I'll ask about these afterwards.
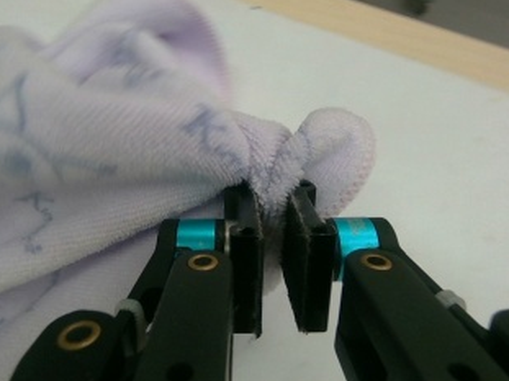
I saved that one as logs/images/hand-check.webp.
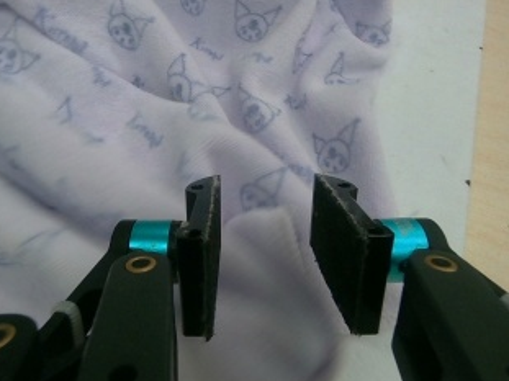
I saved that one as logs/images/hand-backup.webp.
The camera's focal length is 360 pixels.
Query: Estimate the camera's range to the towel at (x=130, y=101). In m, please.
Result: About 0.173 m.
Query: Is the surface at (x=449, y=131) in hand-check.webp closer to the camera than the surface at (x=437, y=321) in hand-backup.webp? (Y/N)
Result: N.
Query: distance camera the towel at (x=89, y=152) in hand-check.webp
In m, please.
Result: About 0.118 m.
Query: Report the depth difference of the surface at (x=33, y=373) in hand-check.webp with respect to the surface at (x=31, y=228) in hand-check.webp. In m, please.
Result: About -0.079 m.
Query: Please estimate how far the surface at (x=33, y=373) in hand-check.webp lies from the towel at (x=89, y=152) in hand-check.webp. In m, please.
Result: About 0.085 m.
